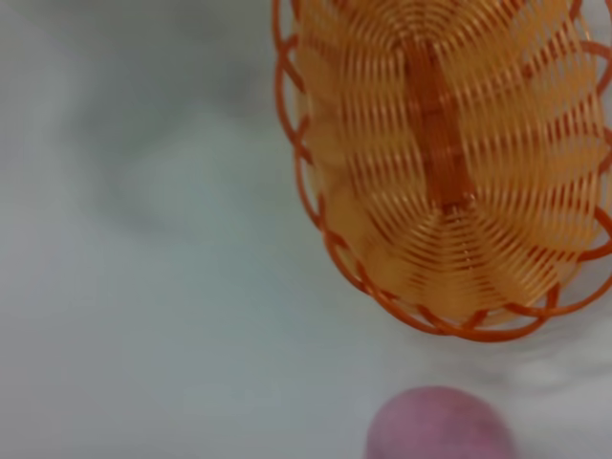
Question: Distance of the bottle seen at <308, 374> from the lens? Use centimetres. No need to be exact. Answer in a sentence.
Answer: No bottle in view, so I can't say.

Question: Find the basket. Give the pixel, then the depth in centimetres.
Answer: <448, 163>, 23 centimeters

